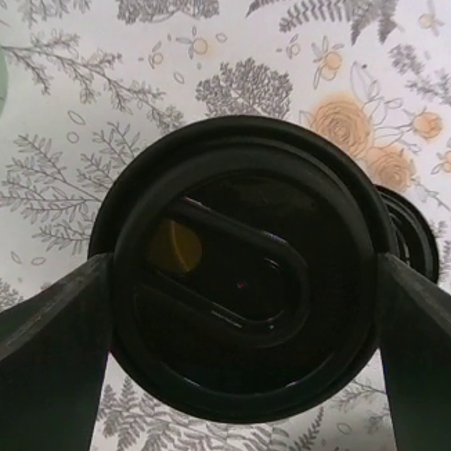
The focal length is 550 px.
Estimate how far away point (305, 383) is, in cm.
14.9
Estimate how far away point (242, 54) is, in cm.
32.5
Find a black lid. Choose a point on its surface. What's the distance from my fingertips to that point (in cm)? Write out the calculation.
Where the fingertips would meet: pixel (245, 267), depth ≈ 14.9 cm
Black lid: pixel (245, 231), depth ≈ 14.4 cm
Forward = object depth − fingertip depth = 14.4 − 14.9 = -0.5 cm
Right of the fingertips ≈ 0.0 cm
Down from the fingertips ≈ -1.0 cm
Total distance = √(forward² + right² + down²) = √((-0.5)² + 0.0² + (-1.0)²) = 1.1 cm
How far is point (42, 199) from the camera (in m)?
0.308
